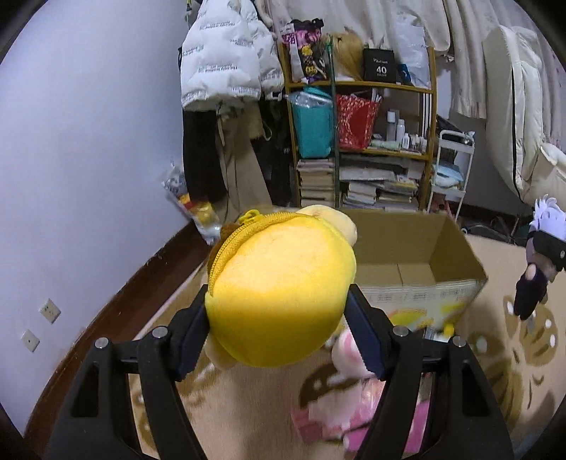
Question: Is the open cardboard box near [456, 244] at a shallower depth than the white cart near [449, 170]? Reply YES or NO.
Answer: YES.

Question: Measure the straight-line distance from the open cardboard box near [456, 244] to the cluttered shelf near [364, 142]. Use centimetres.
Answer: 79.2 centimeters.

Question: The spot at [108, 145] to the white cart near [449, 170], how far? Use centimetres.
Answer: 162.4 centimeters.

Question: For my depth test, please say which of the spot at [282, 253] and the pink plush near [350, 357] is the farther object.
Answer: The pink plush near [350, 357].

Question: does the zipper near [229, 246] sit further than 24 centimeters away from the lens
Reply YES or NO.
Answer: NO.

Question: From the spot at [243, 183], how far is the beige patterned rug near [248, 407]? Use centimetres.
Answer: 99.9 centimeters.

